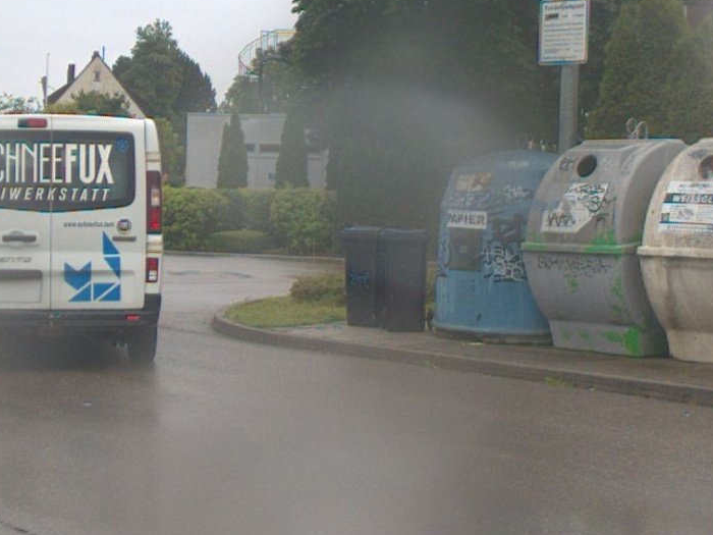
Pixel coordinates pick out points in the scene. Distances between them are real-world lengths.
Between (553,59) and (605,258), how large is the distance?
341 centimetres

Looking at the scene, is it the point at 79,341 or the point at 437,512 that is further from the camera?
the point at 79,341

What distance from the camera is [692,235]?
12.8m

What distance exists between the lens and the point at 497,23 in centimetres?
1832

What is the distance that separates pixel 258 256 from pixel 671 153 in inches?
1267

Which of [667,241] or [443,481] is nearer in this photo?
[443,481]

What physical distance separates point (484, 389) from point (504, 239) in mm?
2696

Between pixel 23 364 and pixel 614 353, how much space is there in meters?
4.77

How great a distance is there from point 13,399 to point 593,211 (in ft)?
15.8

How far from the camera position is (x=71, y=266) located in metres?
12.7

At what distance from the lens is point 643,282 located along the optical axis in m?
13.3

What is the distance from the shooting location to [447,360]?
533 inches

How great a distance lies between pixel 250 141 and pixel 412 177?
1726 cm

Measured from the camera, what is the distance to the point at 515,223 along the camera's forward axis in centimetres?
1446

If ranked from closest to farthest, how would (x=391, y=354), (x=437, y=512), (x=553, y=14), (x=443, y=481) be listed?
(x=437, y=512), (x=443, y=481), (x=391, y=354), (x=553, y=14)

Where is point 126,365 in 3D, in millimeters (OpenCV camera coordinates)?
(-1846, 754, 13200)

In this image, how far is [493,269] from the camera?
14.5 metres

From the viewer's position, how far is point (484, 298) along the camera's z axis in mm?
14606

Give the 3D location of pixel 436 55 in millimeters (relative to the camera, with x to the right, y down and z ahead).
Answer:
(867, -2189, 17904)

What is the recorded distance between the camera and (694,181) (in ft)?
42.6

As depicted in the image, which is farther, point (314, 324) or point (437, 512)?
point (314, 324)

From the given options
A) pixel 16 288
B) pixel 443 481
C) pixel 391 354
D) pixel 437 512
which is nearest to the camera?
pixel 437 512

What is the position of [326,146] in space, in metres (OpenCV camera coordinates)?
(-0.89, -3.43, 48.80)
